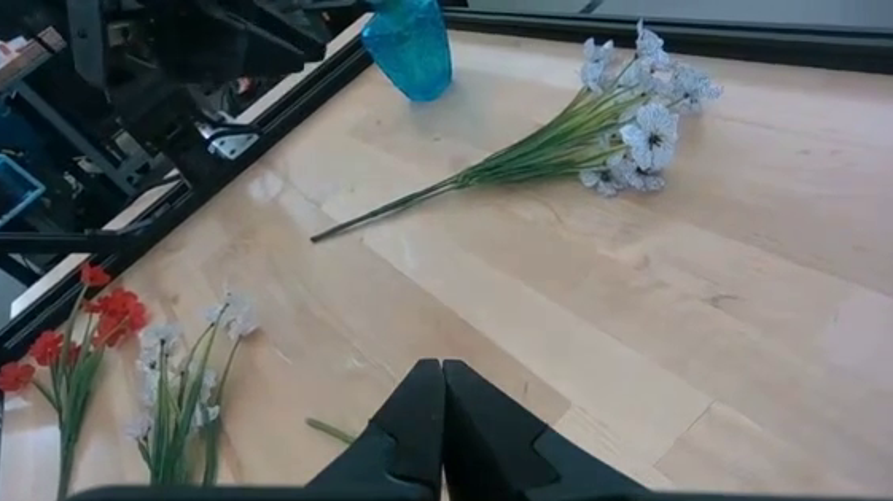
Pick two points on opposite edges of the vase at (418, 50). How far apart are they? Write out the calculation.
Actual size ≈ 8.6 cm
Edge pixels: (370, 50), (449, 50)
Size in pixels = 449 - 370 = 79 px
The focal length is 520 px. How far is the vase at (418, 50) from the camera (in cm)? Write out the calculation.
Depth = focal length · actual size / size in pixels = 520 · 8.6 / 79 = 56.6 cm
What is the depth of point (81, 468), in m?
0.457
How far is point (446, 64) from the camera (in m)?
0.562
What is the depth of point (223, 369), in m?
0.453
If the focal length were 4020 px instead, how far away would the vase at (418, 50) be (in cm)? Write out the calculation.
Depth = focal length · actual size / size in pixels = 4020 · 8.6 / 79 = 437.6 cm
